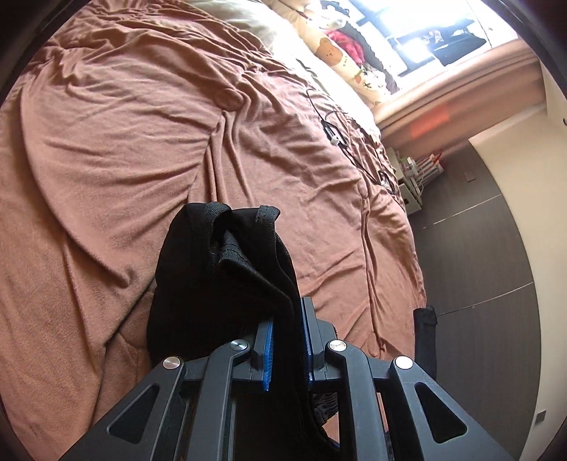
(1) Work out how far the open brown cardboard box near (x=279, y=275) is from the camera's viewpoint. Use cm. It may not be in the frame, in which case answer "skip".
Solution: skip
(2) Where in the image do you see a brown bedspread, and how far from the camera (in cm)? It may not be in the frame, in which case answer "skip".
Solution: (x=106, y=160), 16.2 centimeters
